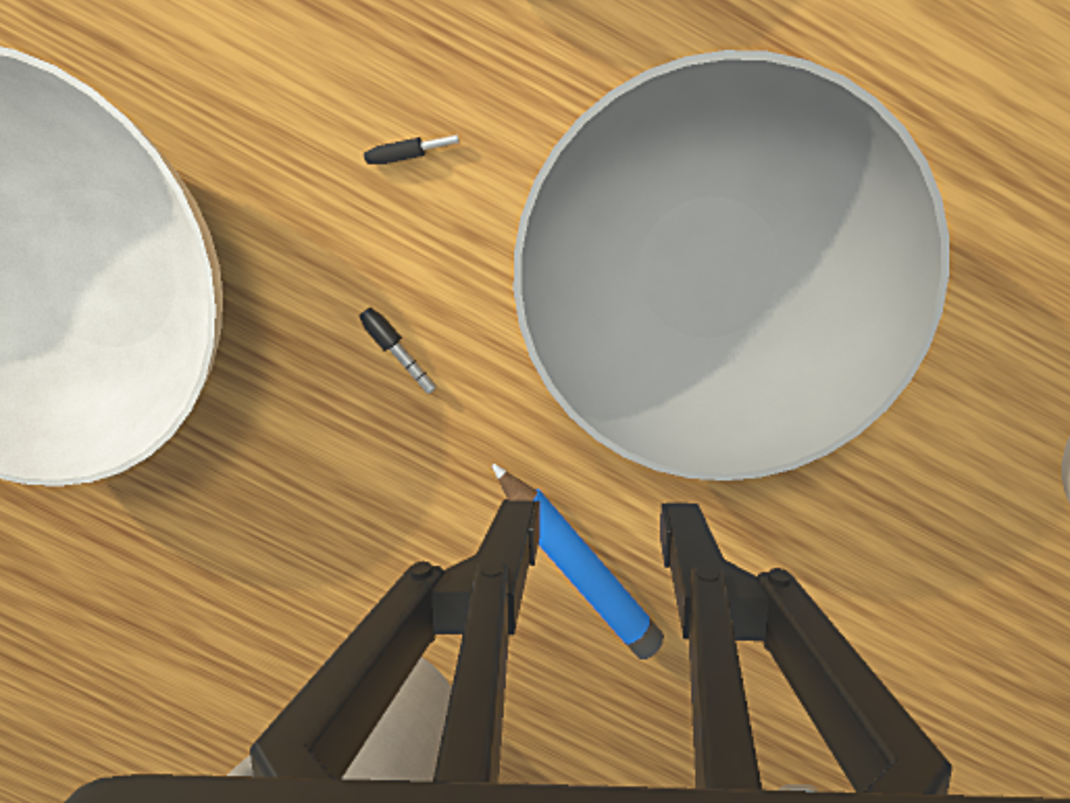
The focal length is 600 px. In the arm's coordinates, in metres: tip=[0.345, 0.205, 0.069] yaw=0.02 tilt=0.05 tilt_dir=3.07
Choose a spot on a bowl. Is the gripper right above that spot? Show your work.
Bowl: at (731, 265)
Spot straight below the gripper: (613, 395)
Gap right in the image ≈ 0.053 m
Gap up in the image ≈ 0.057 m
Image right, in the arm's axes = (cos(yaw), sin(yaw)) = (cos(0.02), sin(0.02)) = (1.000, 0.020)
Image up, in the arm's axes = (-sin(yaw), cos(yaw)) = (-0.020, 1.000)
Move = gap right × image right + gap up × image up = 0.053 × (1.000, 0.020) + 0.057 × (-0.020, 1.000) = (0.052, 0.058) m
Target = tip + move = (0.345, 0.205) + (0.052, 0.058) = (0.397, 0.263) m
Length of the move = √(0.052² + 0.058²) = 0.078 m
Lined up (within 0.02 m)? 0.078 ≥ 0.02, so no
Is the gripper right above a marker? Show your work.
Marker: at (588, 573)
Spot straight below the gripper: (613, 395)
Gap right in the image ≈ -0.011 m
Gap up in the image ≈ -0.097 m
Image right, in the arm's axes = (cos(yaw), sin(yaw)) = (cos(0.02), sin(0.02)) = (1.000, 0.020)
Image up, in the arm's axes = (-sin(yaw), cos(yaw)) = (-0.020, 1.000)
Move = gap right × image right + gap up × image up = -0.011 × (1.000, 0.020) + (-0.097) × (-0.020, 1.000) = (-0.009, -0.097) m
Target = tip + move = (0.345, 0.205) + (-0.009, -0.097) = (0.336, 0.108) m
Length of the move = √((-0.009)² + (-0.097)²) = 0.097 m
Lined up (within 0.02 m)? 0.097 ≥ 0.02, so no
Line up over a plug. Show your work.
Plug: at (394, 346)
Spot straight below the gripper: (613, 395)
Gap right in the image ≈ -0.108 m
Gap up in the image ≈ 0.016 m
Image right, in the arm's axes = (cos(yaw), sin(yaw)) = (cos(0.02), sin(0.02)) = (1.000, 0.020)
Image up, in the arm's axes = (-sin(yaw), cos(yaw)) = (-0.020, 1.000)
Move = gap right × image right + gap up × image up = -0.108 × (1.000, 0.020) + 0.016 × (-0.020, 1.000) = (-0.108, 0.014) m
Target = tip + move = (0.345, 0.205) + (-0.108, 0.014) = (0.237, 0.219) m
Length of the move = √((-0.108)² + 0.014²) = 0.109 m
Lined up already (within 0.02 m)? 0.109 ≥ 0.02, so no
